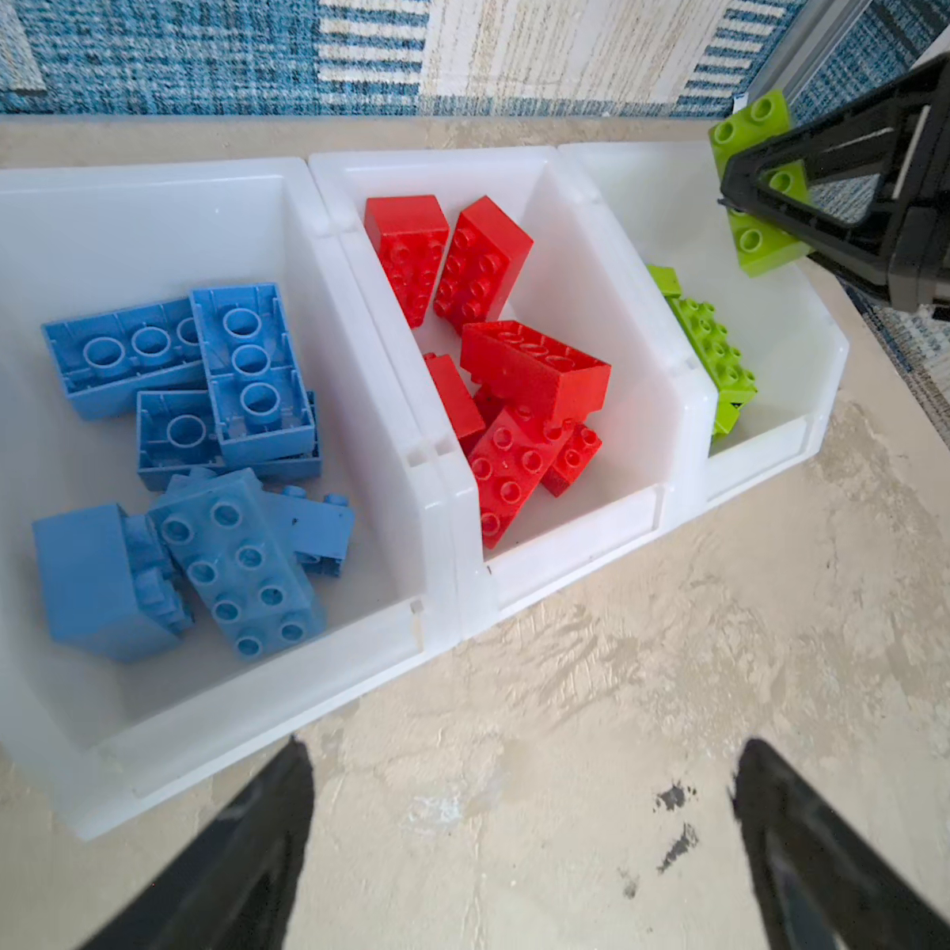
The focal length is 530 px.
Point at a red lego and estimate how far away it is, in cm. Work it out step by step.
Location: (488, 252)
Edges: (451, 324), (504, 213)
Size in pixels = √((504 − 451)² + (324 − 213)²) = 123 px
Real size ≈ 6.2 cm
Depth = focal length × real size / size in pixels = 530 × 6.2 / 123 = 26.7 cm
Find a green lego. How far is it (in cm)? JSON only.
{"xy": [768, 248], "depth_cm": 22.9}
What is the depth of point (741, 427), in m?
0.345
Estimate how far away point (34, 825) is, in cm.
16.8
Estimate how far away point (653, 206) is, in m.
0.322
